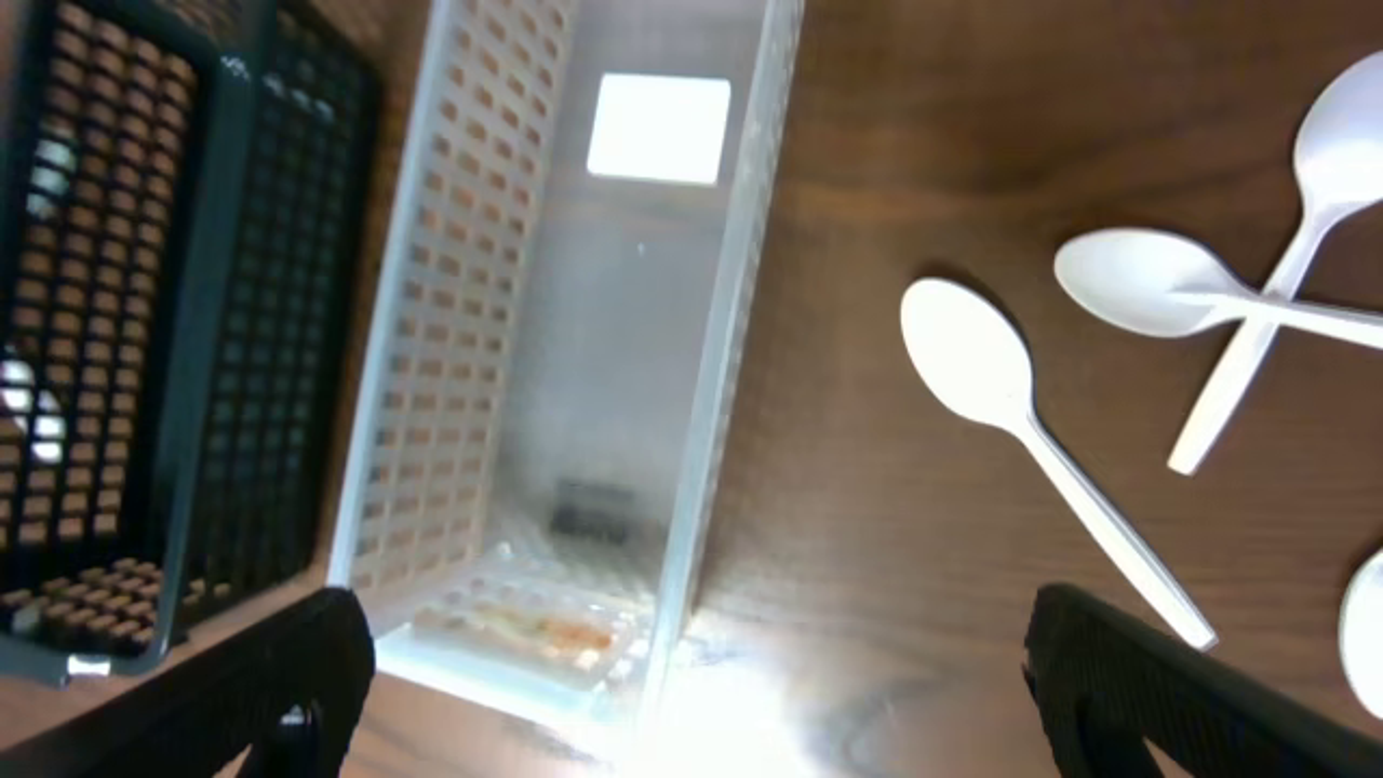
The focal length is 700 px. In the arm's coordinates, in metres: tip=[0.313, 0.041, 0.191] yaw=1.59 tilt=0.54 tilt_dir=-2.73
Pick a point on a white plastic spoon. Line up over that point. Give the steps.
White plastic spoon: at (1139, 277)
Where the gripper would land: (797, 500)
Offset right in the picture ≈ 0.129 m
Offset up in the picture ≈ 0.087 m
Picture right, in the arm's axes = (cos(yaw), sin(yaw)) = (cos(1.59), sin(1.59)) = (-0.019, 1.000)
Picture up, in the arm's axes = (-sin(yaw), cos(yaw)) = (-1.000, -0.019)
Move = offset right · picture right + offset up · picture up = 0.129 · (-0.019, 1.000) + 0.087 · (-1.000, -0.019) = (-0.089, 0.127) m
Goal = tip + move = (0.313, 0.041) + (-0.089, 0.127) = (0.224, 0.168) m
Distance to move = √((-0.089)² + 0.127²) = 0.155 m
Already lined up (within 0.02 m)? 0.155 ≥ 0.02, so no
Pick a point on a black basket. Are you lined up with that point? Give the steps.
Black basket: at (189, 119)
Where the gripper would land: (797, 500)
Offset right in the picture ≈ -0.300 m
Offset up in the picture ≈ 0.184 m
Picture right, in the arm's axes = (cos(yaw), sin(yaw)) = (cos(1.59), sin(1.59)) = (-0.019, 1.000)
Picture up, in the arm's axes = (-sin(yaw), cos(yaw)) = (-1.000, -0.019)
Move = offset right · picture right + offset up · picture up = -0.300 · (-0.019, 1.000) + 0.184 · (-1.000, -0.019) = (-0.178, -0.303) m
Goal = tip + move = (0.313, 0.041) + (-0.178, -0.303) = (0.135, -0.262) m
Distance to move = √((-0.178)² + (-0.303)²) = 0.351 m
Lined up (within 0.02 m)? 0.351 ≥ 0.02, so no
